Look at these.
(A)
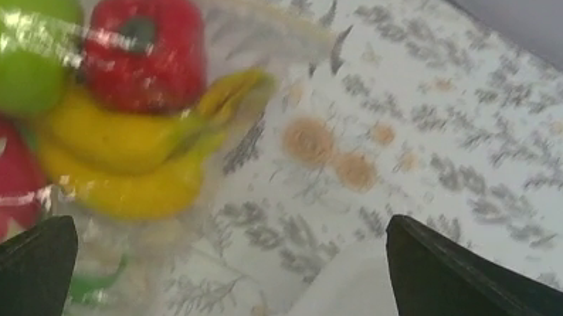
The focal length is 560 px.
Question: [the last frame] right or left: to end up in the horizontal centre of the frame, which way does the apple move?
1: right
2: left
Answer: 1

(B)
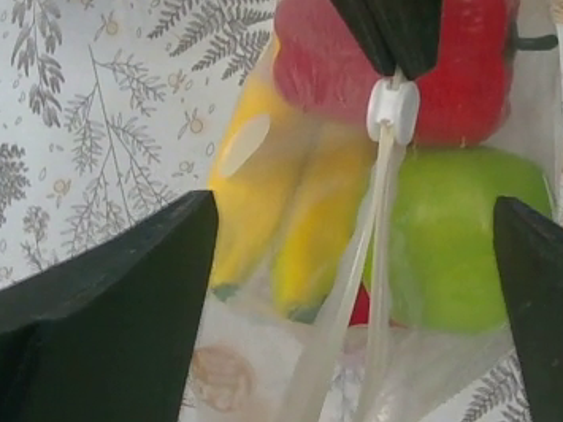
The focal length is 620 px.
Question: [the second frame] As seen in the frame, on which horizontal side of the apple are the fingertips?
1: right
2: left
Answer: 2

